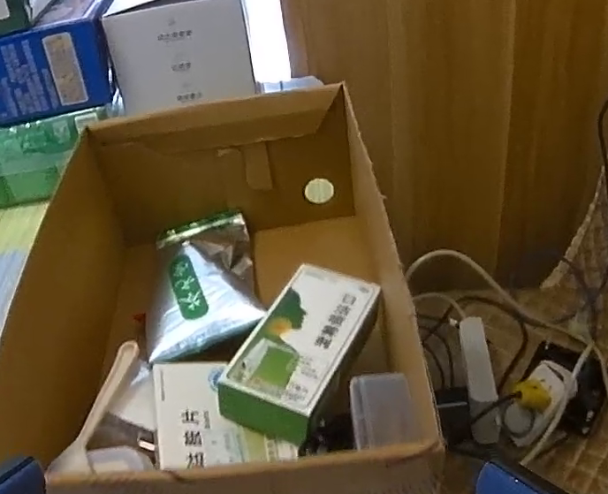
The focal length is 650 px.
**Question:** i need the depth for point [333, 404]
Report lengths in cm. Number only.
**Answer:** 37.7

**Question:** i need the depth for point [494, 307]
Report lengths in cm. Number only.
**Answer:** 85.7

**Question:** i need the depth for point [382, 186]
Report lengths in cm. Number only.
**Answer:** 93.6

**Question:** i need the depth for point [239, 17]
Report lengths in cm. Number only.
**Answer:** 58.4

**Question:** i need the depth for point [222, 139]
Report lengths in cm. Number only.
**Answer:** 51.9

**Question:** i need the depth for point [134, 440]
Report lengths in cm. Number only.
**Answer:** 37.8

